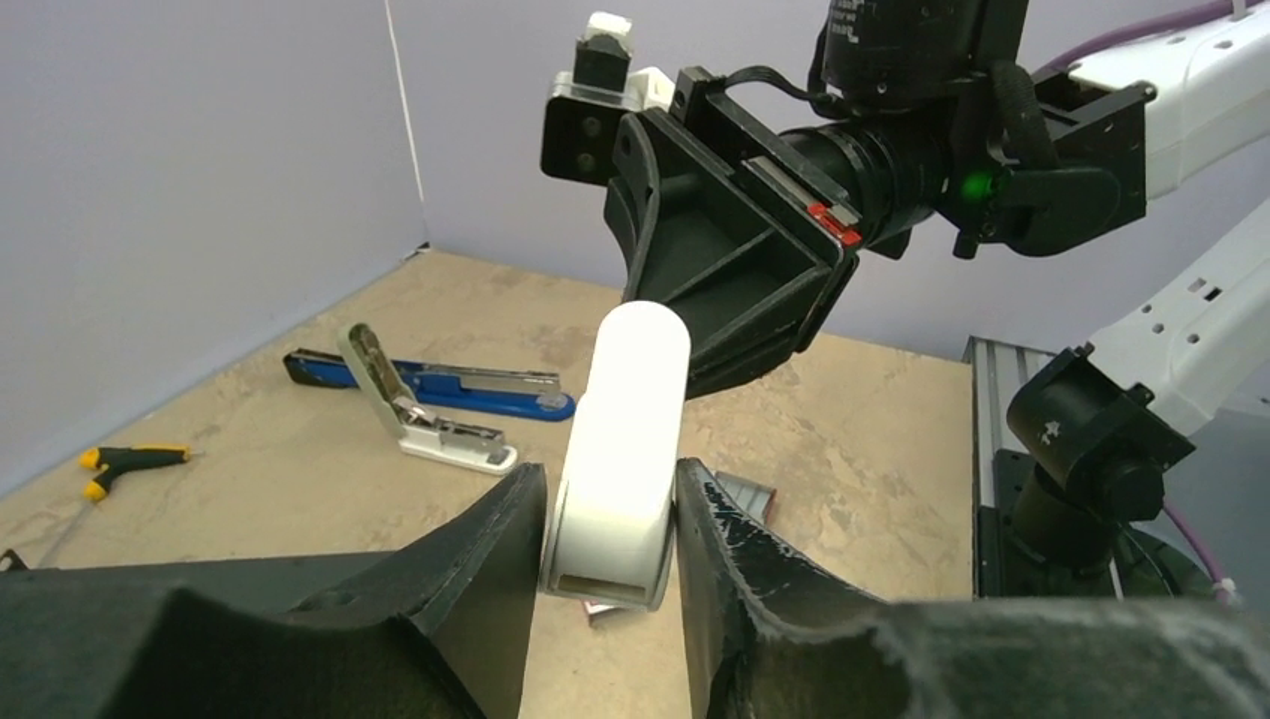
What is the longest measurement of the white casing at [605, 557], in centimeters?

6.8

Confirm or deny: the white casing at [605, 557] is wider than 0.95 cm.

yes

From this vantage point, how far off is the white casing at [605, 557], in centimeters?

12.6

